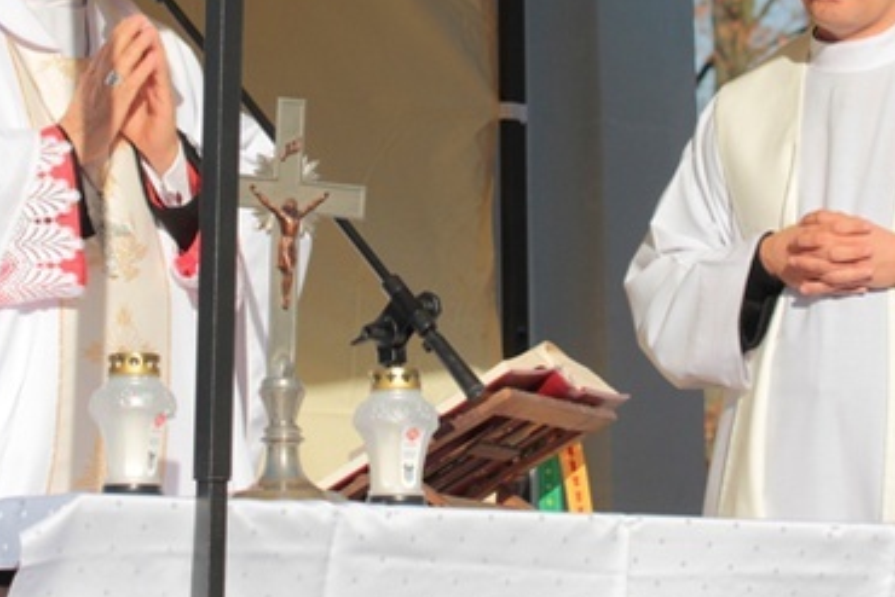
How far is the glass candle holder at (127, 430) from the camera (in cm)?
565.9
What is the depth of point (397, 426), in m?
5.88
